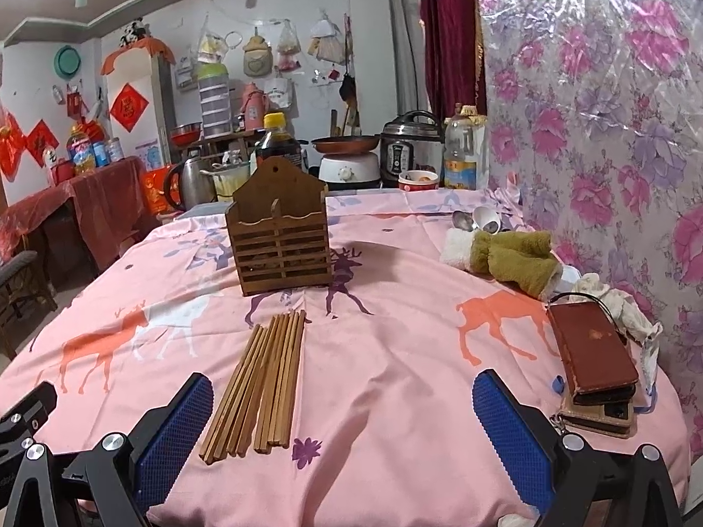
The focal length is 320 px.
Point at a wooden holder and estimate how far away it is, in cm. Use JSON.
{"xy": [281, 235], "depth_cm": 44.7}
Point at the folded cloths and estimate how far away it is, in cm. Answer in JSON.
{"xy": [504, 258], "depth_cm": 41.4}
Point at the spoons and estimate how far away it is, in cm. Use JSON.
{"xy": [463, 219], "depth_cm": 65.0}
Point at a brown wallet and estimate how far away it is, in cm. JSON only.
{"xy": [592, 354], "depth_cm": 24.8}
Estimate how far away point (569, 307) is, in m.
0.331
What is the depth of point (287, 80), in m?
2.184
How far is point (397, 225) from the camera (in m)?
0.681
